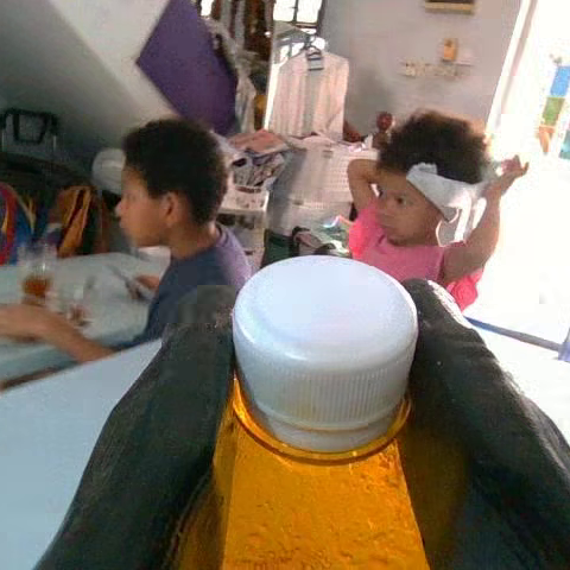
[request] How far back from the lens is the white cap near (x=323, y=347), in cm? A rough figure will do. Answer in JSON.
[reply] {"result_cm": 6}
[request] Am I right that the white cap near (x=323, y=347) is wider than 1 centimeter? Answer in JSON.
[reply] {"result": true}
